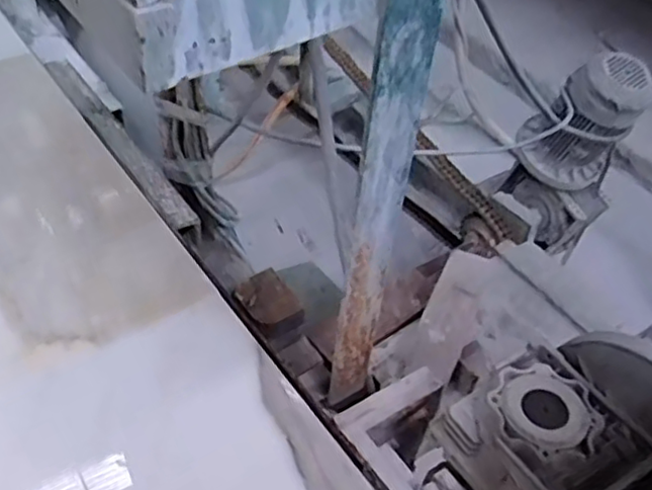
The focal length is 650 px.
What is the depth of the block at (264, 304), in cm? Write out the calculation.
Opposite edges: (250, 277), (293, 332)
True size ≈ 9.3 cm
Size in pixels = √((293 - 250)² + (332 - 277)²) = 70 px
Distance from the camera = focal length × true size / size in pixels = 650 × 9.3 / 70 = 86.4 cm
